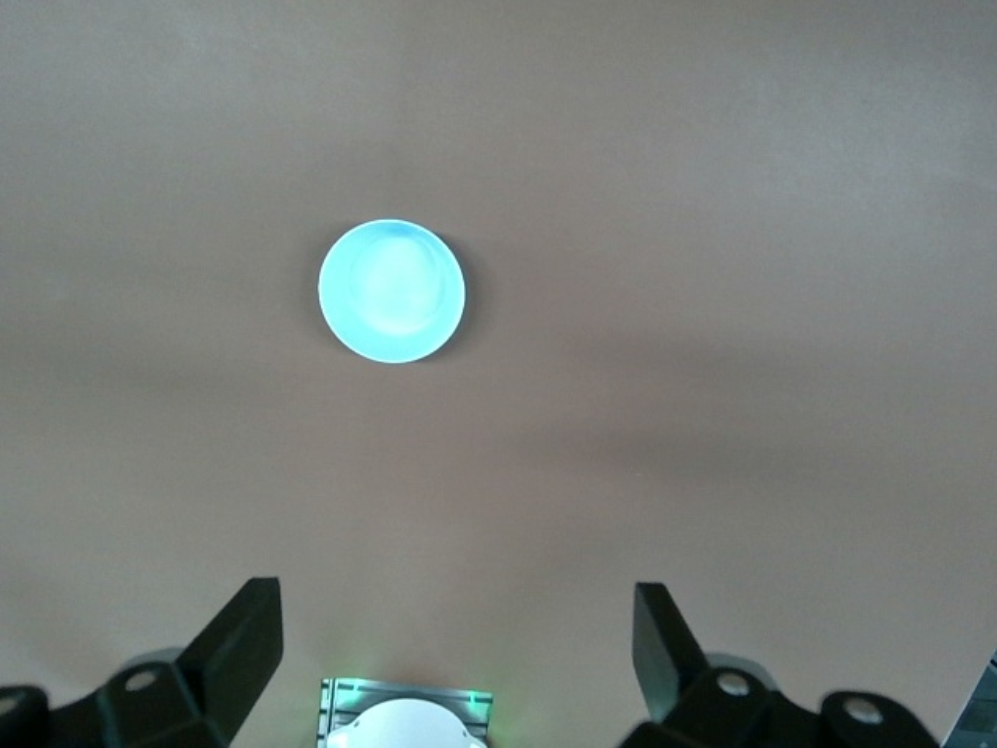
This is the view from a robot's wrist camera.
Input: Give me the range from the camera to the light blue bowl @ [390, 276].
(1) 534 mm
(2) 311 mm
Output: 1
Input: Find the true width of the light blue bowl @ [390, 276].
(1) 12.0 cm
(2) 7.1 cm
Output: 1
